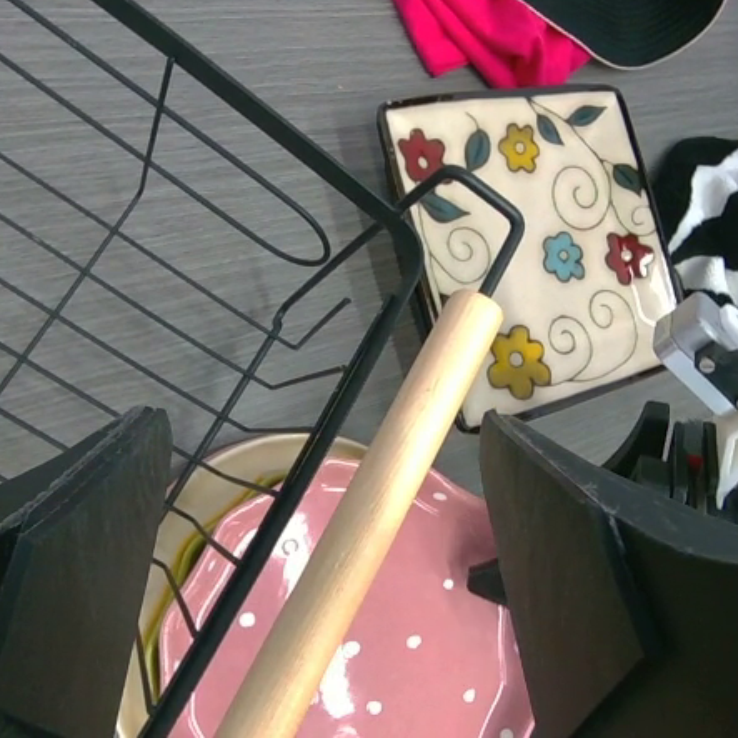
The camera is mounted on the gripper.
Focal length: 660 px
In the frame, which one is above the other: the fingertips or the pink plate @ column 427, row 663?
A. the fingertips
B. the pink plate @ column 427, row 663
A. the fingertips
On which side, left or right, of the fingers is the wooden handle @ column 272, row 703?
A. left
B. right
A. left
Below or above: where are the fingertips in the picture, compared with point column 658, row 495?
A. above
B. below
A. above
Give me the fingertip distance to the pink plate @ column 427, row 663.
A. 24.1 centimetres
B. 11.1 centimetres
A. 24.1 centimetres
